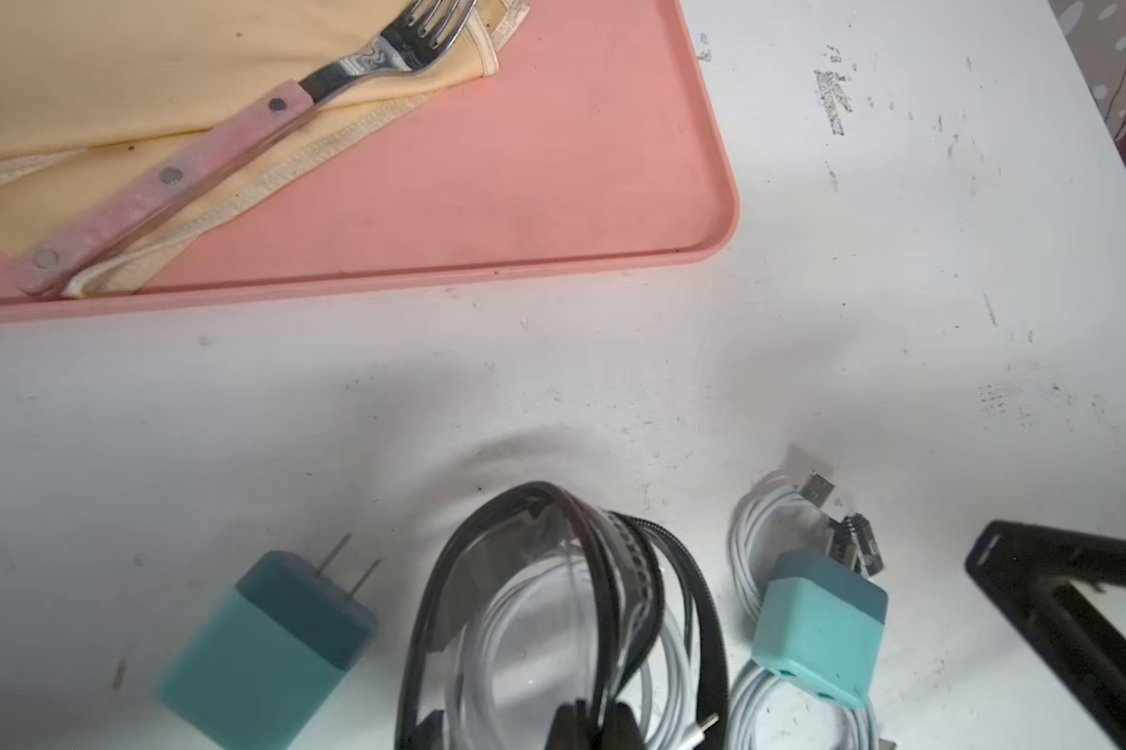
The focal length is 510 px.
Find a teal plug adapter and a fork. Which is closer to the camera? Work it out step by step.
Teal plug adapter: pixel (255, 673), depth ~ 14.5 cm
Fork: pixel (409, 45), depth ~ 22.3 cm
Depths: 14.5 < 22.3
Answer: teal plug adapter
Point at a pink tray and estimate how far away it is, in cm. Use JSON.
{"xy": [565, 163], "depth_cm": 24.3}
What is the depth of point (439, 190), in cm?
22.1
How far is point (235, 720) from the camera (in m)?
0.142
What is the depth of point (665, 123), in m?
0.267
